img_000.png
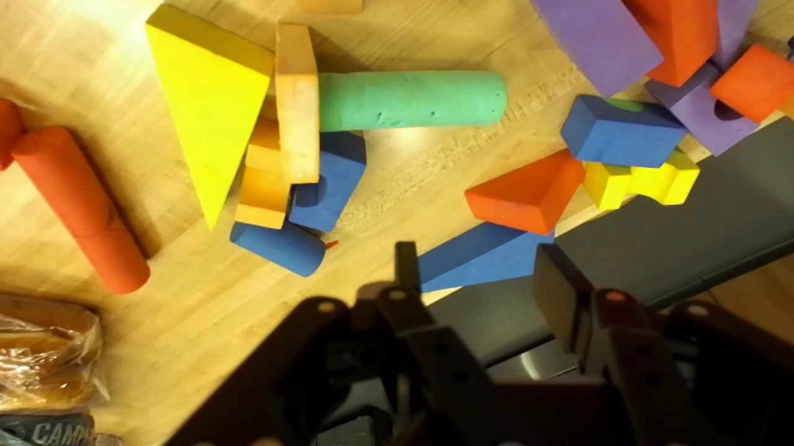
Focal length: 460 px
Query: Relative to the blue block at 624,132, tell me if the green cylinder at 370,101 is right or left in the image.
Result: left
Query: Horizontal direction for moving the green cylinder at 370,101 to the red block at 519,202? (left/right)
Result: right
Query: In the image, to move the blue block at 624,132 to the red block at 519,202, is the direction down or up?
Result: down
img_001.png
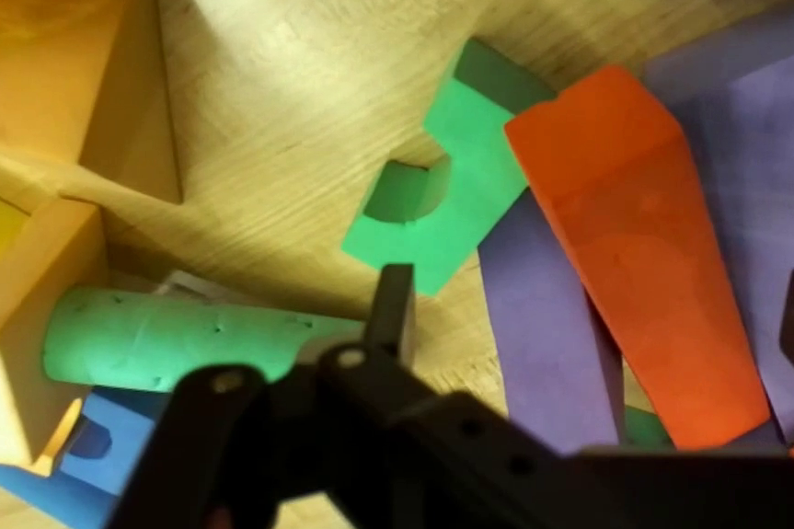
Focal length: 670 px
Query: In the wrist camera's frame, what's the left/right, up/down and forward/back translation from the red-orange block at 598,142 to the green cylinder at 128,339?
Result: left by 15.9 centimetres, down by 6.4 centimetres and forward by 9.2 centimetres
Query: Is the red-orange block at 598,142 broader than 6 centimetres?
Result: no
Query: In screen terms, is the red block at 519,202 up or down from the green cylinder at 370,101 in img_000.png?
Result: down
